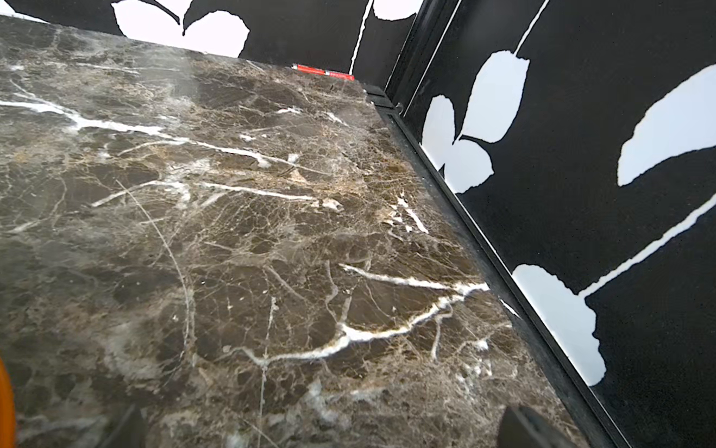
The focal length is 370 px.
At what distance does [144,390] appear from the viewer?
0.502ft

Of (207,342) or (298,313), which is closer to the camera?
(207,342)

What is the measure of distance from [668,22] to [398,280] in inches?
10.21

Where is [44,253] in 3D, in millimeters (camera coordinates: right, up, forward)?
(-162, -14, 172)

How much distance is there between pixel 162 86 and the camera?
1.006 feet

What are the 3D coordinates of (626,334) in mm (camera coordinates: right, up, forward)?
(201, -78, 307)

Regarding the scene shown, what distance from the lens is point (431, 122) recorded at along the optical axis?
0.499m

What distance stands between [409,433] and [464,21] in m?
0.428

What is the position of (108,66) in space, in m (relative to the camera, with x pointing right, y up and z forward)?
(-0.221, 0.130, 0.296)

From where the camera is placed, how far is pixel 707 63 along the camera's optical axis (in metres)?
0.268

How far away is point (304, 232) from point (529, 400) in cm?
16.7

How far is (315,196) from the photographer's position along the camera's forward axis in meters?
0.284

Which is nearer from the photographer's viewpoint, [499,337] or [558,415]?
[558,415]

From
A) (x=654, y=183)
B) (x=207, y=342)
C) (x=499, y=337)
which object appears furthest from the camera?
(x=654, y=183)

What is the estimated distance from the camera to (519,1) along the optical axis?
0.387 meters

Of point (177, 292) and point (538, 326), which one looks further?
point (538, 326)

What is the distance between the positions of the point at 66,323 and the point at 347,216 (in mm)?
185

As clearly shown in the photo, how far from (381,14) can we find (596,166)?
293mm

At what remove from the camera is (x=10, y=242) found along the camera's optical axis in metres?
0.168

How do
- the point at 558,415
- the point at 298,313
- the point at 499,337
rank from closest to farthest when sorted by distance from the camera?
the point at 298,313, the point at 558,415, the point at 499,337

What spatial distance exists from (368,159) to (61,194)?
24.3cm

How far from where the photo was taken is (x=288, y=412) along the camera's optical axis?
172 mm

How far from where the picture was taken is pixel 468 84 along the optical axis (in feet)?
1.459
